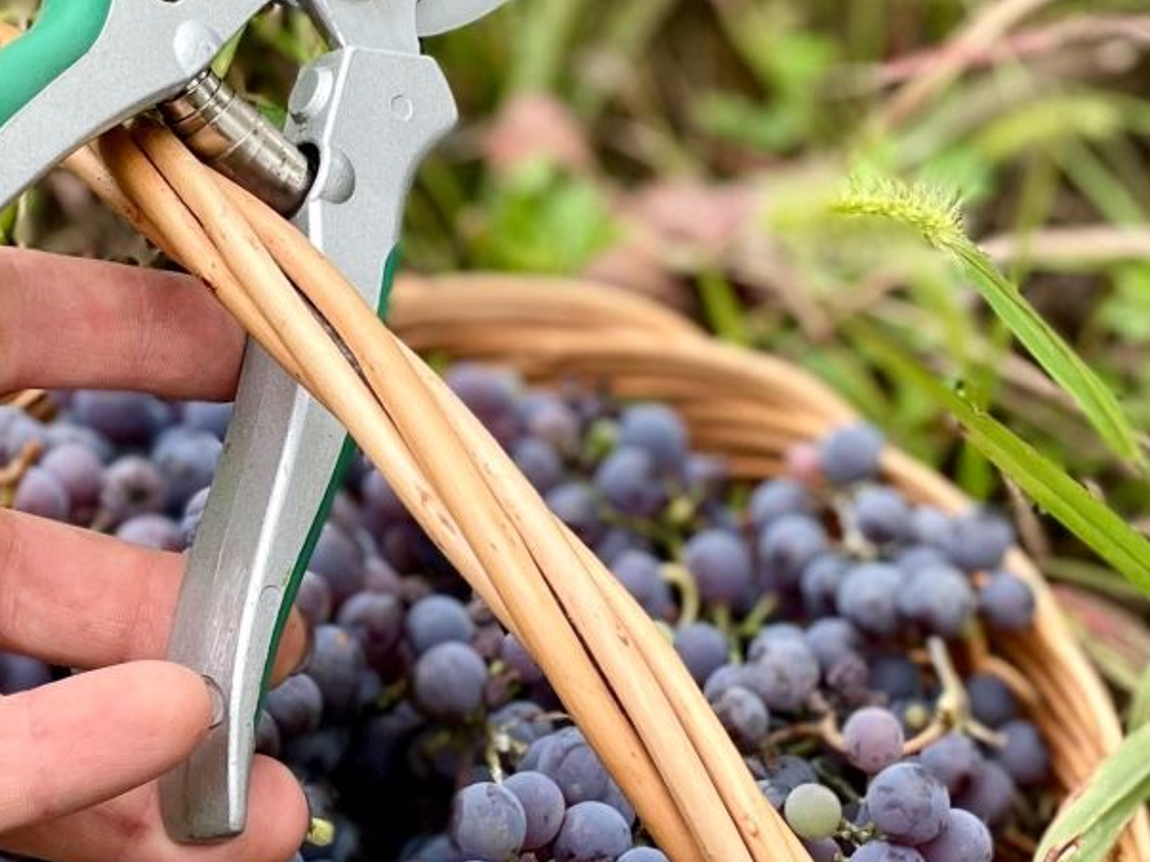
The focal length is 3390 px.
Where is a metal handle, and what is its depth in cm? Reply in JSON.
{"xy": [288, 424], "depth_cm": 52.1}
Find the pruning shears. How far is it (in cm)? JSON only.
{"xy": [308, 168], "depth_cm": 52.8}
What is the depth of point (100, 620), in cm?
55.9
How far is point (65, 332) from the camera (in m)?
0.577
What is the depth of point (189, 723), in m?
0.505
